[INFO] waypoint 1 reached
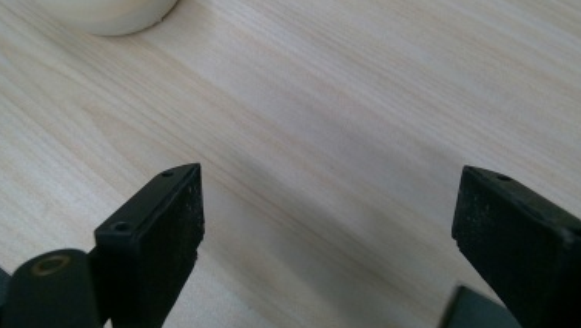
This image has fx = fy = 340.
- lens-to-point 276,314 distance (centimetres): 12
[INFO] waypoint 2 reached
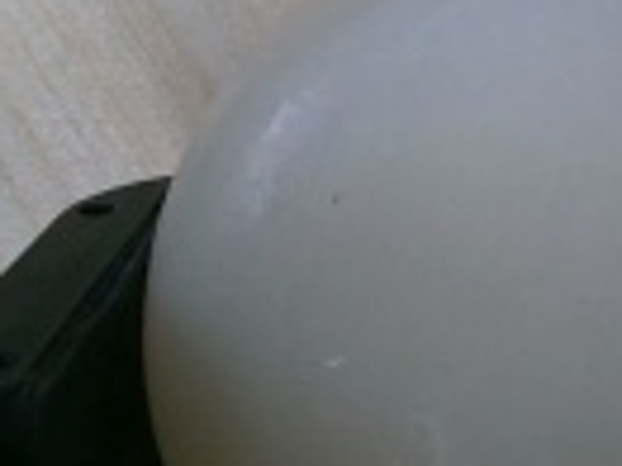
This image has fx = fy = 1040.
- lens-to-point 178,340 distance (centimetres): 8
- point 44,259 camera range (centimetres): 8
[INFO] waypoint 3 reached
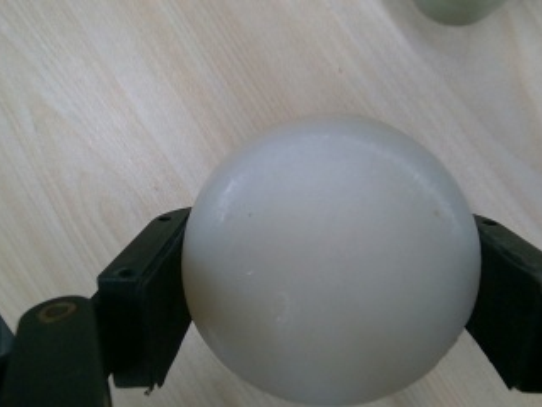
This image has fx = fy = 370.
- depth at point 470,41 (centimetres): 15
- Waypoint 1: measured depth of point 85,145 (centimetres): 14
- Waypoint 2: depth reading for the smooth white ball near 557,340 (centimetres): 7
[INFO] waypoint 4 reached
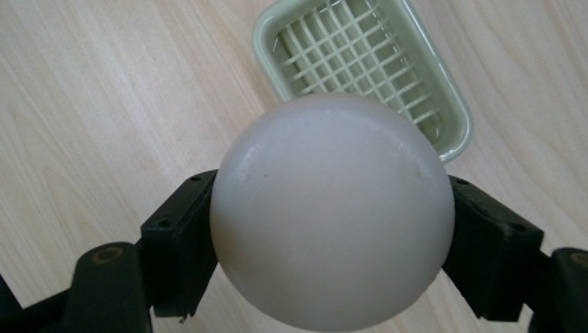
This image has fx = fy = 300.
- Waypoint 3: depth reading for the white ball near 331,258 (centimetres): 7
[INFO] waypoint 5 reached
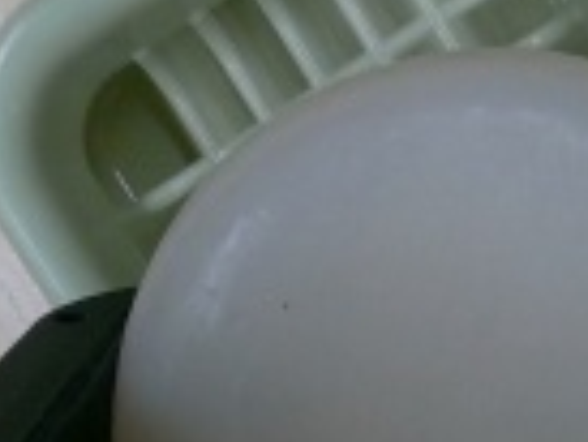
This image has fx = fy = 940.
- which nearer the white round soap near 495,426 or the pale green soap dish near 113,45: white round soap
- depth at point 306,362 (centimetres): 7
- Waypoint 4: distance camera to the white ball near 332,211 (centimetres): 7
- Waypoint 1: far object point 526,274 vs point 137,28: point 137,28
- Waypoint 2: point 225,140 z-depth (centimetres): 8
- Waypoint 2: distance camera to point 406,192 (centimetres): 7
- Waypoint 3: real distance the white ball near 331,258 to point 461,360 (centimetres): 13
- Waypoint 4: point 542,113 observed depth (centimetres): 19
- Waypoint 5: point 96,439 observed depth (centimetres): 8
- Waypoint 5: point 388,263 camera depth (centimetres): 7
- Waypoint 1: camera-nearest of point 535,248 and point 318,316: point 535,248
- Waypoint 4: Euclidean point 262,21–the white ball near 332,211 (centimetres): 13
